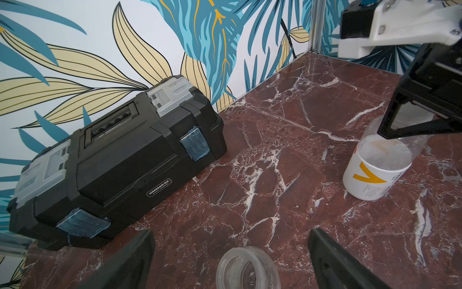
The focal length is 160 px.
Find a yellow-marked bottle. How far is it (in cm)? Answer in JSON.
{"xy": [374, 170], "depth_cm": 24.5}
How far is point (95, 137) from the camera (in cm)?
34.6
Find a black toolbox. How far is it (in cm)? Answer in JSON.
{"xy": [119, 160], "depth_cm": 29.9}
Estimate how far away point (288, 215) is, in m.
0.330
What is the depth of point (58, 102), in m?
0.369
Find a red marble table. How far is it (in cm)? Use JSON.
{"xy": [274, 125], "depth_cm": 48.1}
